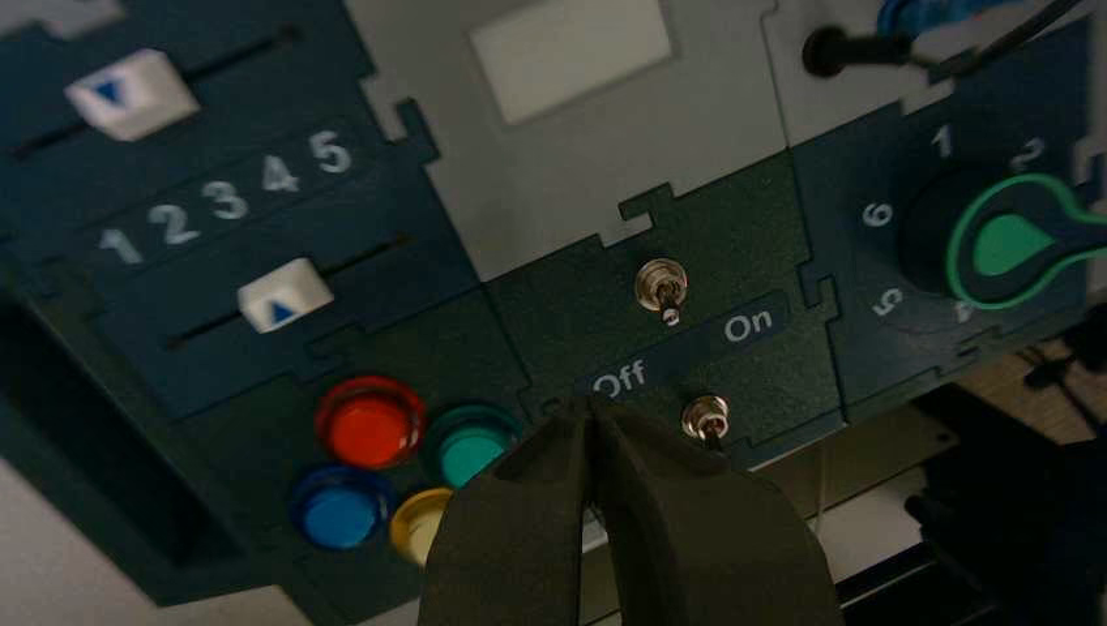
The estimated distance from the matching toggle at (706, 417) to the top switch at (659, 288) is 5.1 centimetres.
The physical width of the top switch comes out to 1.5 centimetres.
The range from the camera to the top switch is 17.0 centimetres.
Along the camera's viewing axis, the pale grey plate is 14.7 centimetres out.
